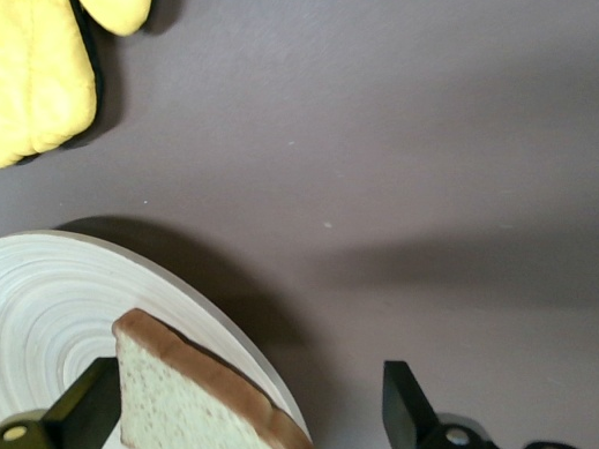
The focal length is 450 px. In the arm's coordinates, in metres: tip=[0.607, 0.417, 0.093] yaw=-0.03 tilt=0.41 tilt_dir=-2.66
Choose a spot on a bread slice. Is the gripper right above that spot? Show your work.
Bread slice: at (197, 419)
Spot straight below the gripper: (321, 267)
Error right in the image ≈ -0.057 m
Error up in the image ≈ -0.079 m
Image right, in the arm's axes = (cos(yaw), sin(yaw)) = (cos(-0.03), sin(-0.03)) = (1.000, -0.030)
Image up, in the arm's axes = (-sin(yaw), cos(yaw)) = (0.030, 1.000)
Move = error right × image right + error up × image up = -0.057 × (1.000, -0.030) + (-0.079) × (0.030, 1.000) = (-0.059, -0.077) m
Target = tip + move = (0.607, 0.417) + (-0.059, -0.077) = (0.548, 0.340) m
Distance to move = √((-0.059)² + (-0.077)²) = 0.097 m
Lined up (within 0.02 m)? 0.097 ≥ 0.02, so no
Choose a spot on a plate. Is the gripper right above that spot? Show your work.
Plate: at (31, 306)
Spot straight below the gripper: (321, 267)
Error right in the image ≈ -0.197 m
Error up in the image ≈ -0.047 m
Image right, in the arm's axes = (cos(yaw), sin(yaw)) = (cos(-0.03), sin(-0.03)) = (1.000, -0.030)
Image up, in the arm's axes = (-sin(yaw), cos(yaw)) = (0.030, 1.000)
Move = error right × image right + error up × image up = -0.197 × (1.000, -0.030) + (-0.047) × (0.030, 1.000) = (-0.198, -0.041) m
Target = tip + move = (0.607, 0.417) + (-0.198, -0.041) = (0.409, 0.376) m
Distance to move = √((-0.198)² + (-0.041)²) = 0.202 m
Lined up (within 0.02 m)? 0.202 ≥ 0.02, so no
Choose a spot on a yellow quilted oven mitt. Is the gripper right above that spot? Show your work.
Yellow quilted oven mitt: at (2, 75)
Spot straight below the gripper: (321, 267)
Error right in the image ≈ -0.175 m
Error up in the image ≈ 0.104 m
Image right, in the arm's axes = (cos(yaw), sin(yaw)) = (cos(-0.03), sin(-0.03)) = (1.000, -0.030)
Image up, in the arm's axes = (-sin(yaw), cos(yaw)) = (0.030, 1.000)
Move = error right × image right + error up × image up = -0.175 × (1.000, -0.030) + 0.104 × (0.030, 1.000) = (-0.172, 0.109) m
Target = tip + move = (0.607, 0.417) + (-0.172, 0.109) = (0.435, 0.526) m
Distance to move = √((-0.172)² + 0.109²) = 0.204 m
Lined up (within 0.02 m)? 0.204 ≥ 0.02, so no
